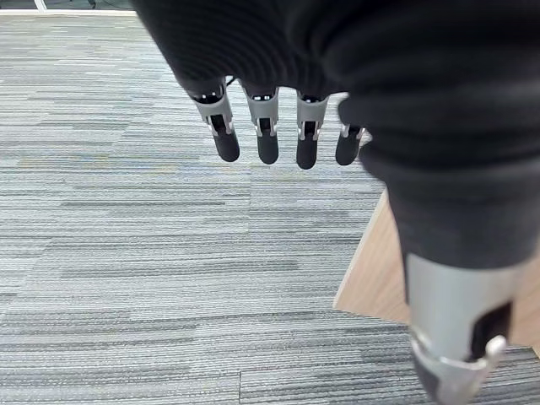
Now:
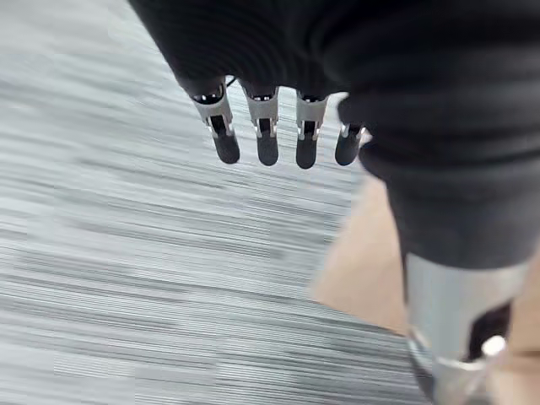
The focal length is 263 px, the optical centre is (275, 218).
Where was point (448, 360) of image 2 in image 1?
on the gripper
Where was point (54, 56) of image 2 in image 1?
[80, 118]
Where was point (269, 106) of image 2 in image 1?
on the gripper
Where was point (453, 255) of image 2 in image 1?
on the gripper
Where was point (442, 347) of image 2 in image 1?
on the gripper
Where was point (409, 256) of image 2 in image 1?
on the gripper
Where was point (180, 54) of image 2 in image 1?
on the gripper
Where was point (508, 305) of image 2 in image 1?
on the gripper
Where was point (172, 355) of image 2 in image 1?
out of view
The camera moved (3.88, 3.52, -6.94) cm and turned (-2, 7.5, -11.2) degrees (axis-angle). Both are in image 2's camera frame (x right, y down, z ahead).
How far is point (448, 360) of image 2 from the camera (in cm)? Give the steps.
Same point in image 1: it moves with the camera, so can't triangulate
Estimated depth ≈ 8.0 cm
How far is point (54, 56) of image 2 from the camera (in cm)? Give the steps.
Same point in image 1: (80, 118)
Lens distortion: small
With the camera's turn undone = (80, 118) rotated by (2, -7.5, 11.2) degrees = (45, 51)
Disparity in x = 45 - 54 = -9 px, too small to triangulate
Estimated depth ≈ 87.9 cm
